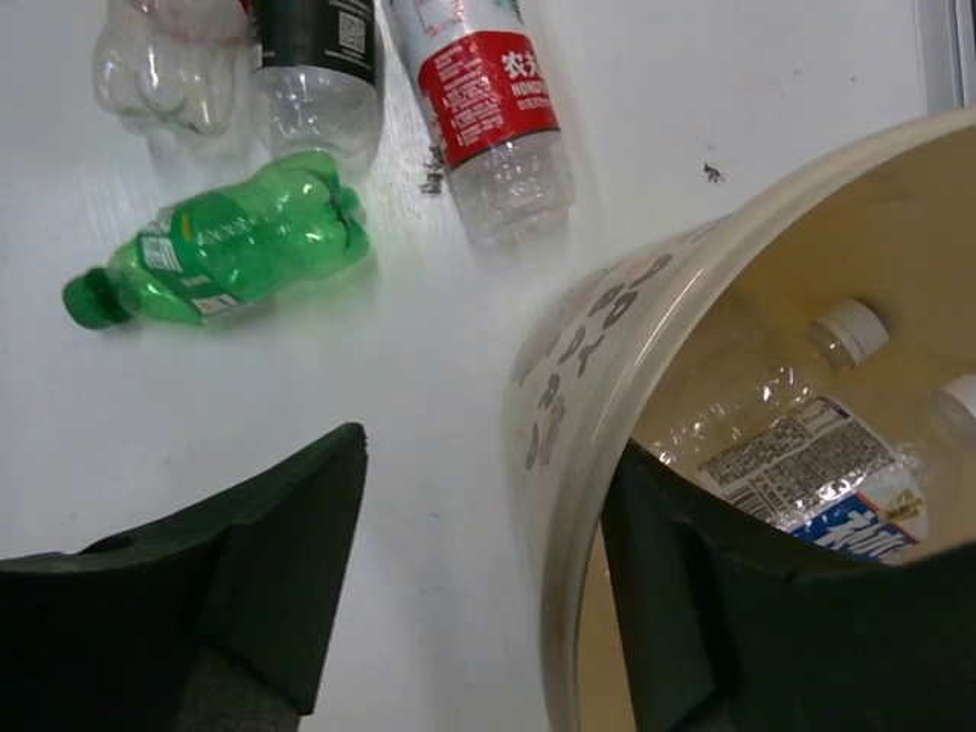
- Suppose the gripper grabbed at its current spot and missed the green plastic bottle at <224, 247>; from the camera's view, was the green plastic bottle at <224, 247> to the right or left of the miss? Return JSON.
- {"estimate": "left"}
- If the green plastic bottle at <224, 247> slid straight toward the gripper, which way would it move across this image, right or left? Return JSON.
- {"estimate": "right"}
